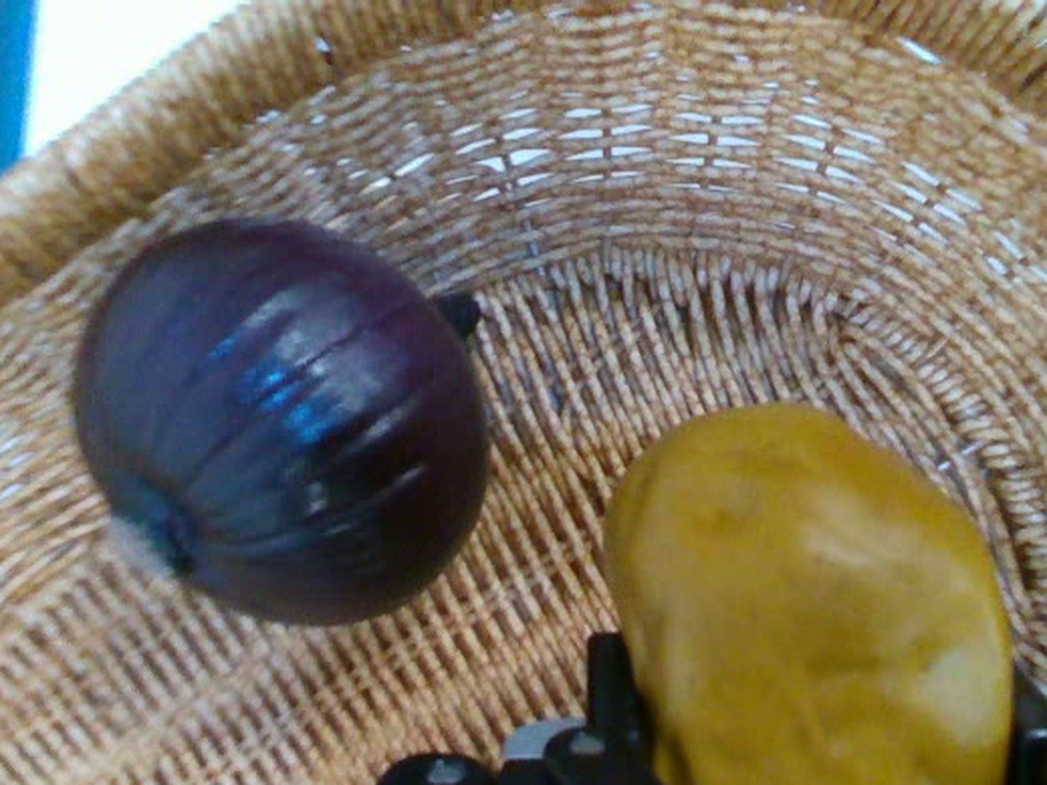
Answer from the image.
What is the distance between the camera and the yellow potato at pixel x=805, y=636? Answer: 14.7 cm.
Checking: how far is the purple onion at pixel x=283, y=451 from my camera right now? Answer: 19.2 cm.
